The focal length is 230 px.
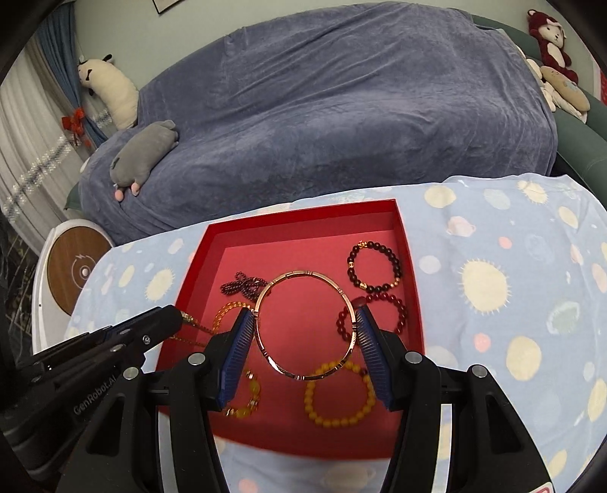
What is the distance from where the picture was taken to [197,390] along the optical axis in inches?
2.39

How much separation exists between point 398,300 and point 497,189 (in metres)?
0.260

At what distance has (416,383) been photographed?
0.198 feet

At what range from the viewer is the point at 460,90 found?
23.74 inches

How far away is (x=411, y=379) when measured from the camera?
66 mm

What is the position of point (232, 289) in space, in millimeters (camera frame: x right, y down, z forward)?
(-88, 42, 275)

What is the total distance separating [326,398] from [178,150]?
117.3 cm

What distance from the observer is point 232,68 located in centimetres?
85.7

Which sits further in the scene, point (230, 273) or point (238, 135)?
point (238, 135)

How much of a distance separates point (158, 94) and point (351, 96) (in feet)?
3.813

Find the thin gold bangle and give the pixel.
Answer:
[305,324]

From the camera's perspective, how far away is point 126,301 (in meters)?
0.333

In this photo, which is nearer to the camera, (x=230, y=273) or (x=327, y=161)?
(x=230, y=273)

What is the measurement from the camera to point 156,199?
0.815 metres

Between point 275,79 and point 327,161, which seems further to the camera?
point 275,79

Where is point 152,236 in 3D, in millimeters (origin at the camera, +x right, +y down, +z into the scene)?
(-336, -41, 439)

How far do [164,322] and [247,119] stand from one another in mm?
1039

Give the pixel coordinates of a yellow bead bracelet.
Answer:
(339, 394)

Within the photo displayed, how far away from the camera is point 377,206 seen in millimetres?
248
